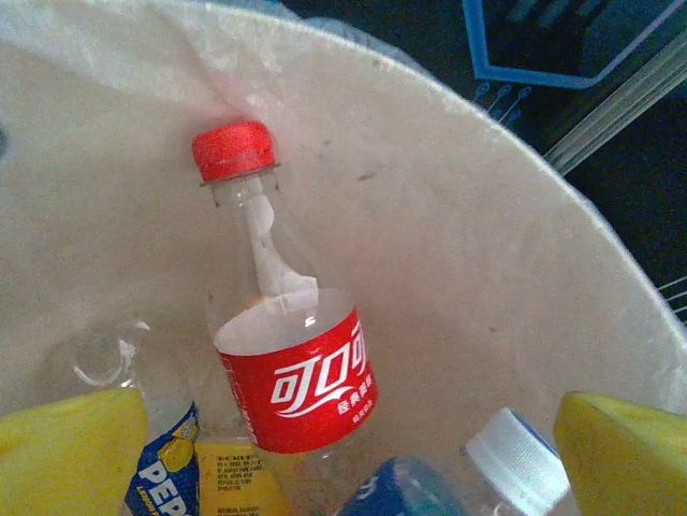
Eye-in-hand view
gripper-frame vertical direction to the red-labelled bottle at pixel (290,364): down
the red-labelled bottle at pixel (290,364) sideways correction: left 2.2 centimetres
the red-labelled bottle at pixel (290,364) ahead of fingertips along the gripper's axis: 5.2 centimetres
